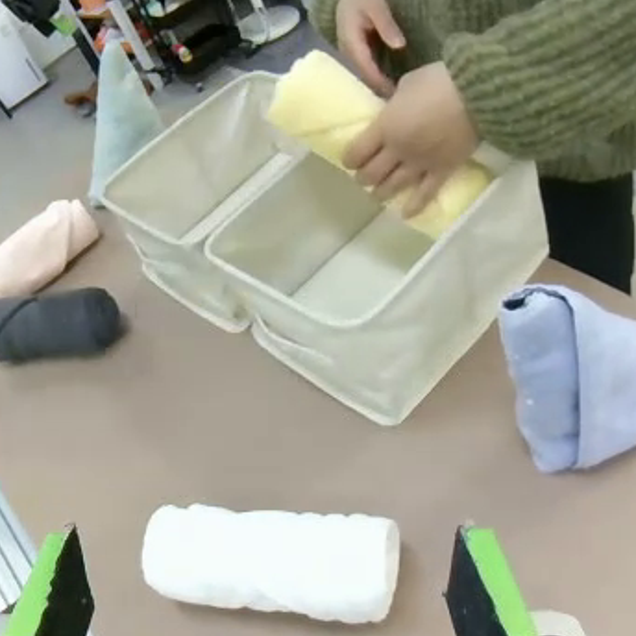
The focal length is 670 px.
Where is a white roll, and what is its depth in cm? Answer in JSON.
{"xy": [324, 568], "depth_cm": 47.4}
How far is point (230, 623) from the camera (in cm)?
55.6
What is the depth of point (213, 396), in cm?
71.6
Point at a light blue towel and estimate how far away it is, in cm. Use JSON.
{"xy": [605, 379], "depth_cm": 44.6}
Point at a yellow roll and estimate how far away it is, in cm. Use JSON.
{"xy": [320, 106], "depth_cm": 53.6}
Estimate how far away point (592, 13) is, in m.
0.401
